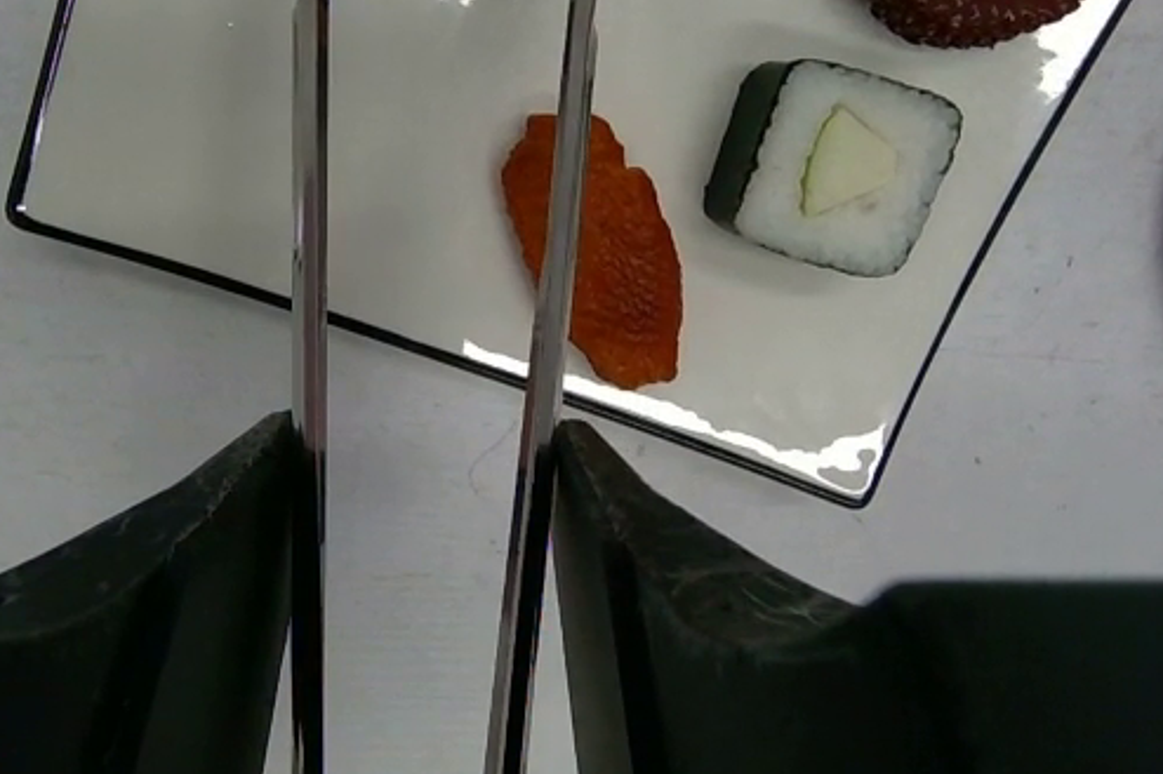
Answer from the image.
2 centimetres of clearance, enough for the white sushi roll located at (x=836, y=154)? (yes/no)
no
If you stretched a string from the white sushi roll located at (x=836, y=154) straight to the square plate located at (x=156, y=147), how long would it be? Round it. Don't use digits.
fifteen centimetres
